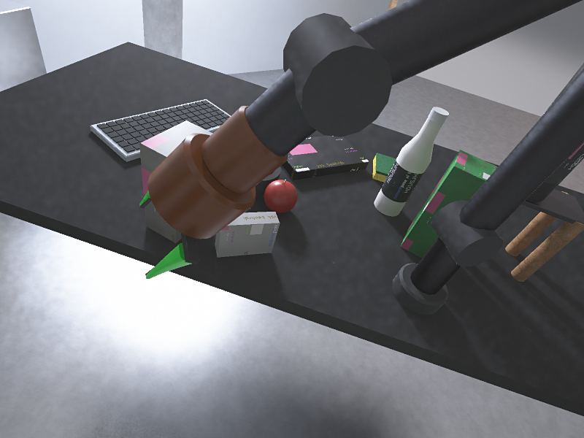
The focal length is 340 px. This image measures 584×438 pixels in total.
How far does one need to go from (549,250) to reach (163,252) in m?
0.674

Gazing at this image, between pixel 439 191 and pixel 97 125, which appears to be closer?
pixel 439 191

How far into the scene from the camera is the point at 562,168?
54.1 centimetres

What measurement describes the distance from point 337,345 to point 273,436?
1.437 ft

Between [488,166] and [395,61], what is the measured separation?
417 millimetres

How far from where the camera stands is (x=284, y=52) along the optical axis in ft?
0.882

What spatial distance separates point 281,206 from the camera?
0.622 m

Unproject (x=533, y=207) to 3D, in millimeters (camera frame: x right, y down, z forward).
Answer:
(415, -19, 582)

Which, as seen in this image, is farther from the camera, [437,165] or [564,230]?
[437,165]

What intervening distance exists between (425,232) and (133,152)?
0.579 m

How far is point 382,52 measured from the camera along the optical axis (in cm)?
23.3

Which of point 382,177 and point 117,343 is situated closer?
point 382,177

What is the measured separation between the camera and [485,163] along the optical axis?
0.573 meters

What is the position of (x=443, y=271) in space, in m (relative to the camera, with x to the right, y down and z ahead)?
(0.226, 0.078, 0.506)

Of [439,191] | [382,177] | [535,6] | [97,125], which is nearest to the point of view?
[535,6]

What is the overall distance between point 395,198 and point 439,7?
1.619 feet

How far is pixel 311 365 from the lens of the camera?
4.434 ft

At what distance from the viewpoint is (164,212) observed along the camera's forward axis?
29.4 cm

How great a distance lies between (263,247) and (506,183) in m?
0.354

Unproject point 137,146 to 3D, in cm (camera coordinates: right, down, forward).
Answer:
(-30.8, -14.5, 67.7)

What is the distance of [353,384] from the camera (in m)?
1.336

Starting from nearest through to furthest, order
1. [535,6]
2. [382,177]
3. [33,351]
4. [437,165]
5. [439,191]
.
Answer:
[535,6] < [439,191] < [382,177] < [437,165] < [33,351]

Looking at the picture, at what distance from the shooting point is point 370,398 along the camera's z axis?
4.303 ft
